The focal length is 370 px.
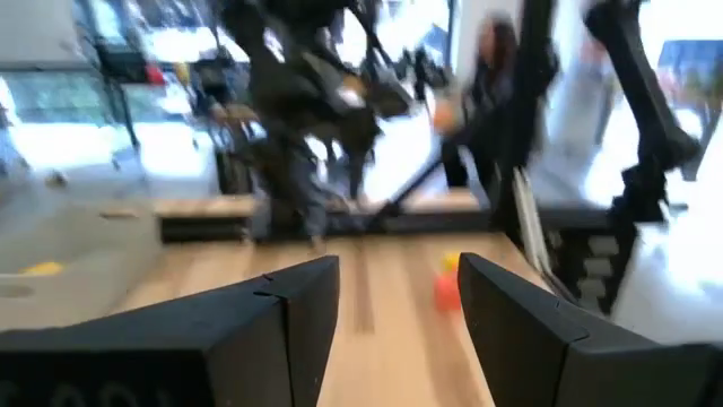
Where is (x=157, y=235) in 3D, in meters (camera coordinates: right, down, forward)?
(-0.309, 0.043, 0.540)

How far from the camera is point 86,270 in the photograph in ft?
1.300

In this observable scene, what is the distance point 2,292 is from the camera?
0.377 meters

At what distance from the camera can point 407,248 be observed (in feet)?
1.883

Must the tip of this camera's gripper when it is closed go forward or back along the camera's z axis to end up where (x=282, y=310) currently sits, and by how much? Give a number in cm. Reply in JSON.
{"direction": "back", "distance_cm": 4.3}

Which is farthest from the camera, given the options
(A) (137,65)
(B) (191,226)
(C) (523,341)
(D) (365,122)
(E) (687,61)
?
(A) (137,65)

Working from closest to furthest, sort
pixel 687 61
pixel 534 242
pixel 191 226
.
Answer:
pixel 534 242, pixel 191 226, pixel 687 61

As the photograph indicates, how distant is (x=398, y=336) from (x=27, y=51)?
4.925m

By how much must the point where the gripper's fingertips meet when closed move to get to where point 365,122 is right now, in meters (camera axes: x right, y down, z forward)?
(-0.010, -0.094, 0.215)

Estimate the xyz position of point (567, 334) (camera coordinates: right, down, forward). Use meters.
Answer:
(0.033, 0.021, 0.060)

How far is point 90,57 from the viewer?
3.608m

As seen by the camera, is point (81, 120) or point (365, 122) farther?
point (81, 120)

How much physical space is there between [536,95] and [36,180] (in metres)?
3.892

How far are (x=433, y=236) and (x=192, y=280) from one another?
369mm

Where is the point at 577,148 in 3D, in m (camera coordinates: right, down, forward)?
(2.228, -0.610, 3.809)

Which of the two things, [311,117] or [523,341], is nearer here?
[523,341]

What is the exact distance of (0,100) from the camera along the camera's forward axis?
371.9cm

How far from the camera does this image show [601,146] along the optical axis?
143.57 inches

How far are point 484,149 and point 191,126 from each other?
152.54 inches

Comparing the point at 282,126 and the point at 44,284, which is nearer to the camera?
the point at 282,126

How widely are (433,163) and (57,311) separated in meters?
0.502

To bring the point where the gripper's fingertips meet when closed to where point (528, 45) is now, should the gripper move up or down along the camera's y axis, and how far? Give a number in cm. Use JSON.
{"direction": "up", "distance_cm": 24.1}

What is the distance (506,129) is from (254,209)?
0.441m

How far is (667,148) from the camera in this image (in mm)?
549

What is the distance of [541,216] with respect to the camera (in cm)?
62.3

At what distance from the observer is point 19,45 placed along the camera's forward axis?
355.9 centimetres

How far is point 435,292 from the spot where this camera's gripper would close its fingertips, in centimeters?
36.0
